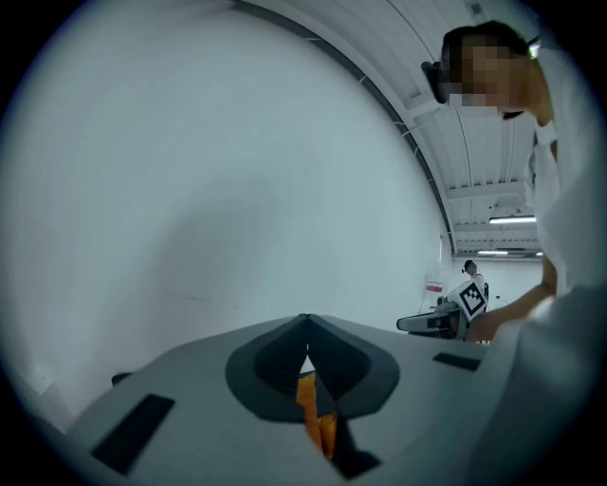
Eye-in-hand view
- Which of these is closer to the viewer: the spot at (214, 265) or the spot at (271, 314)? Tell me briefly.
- The spot at (214, 265).
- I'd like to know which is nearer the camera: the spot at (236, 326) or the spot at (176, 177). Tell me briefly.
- The spot at (176, 177), by the look of it.
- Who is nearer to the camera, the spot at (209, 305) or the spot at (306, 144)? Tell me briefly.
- The spot at (209, 305) sits closer.
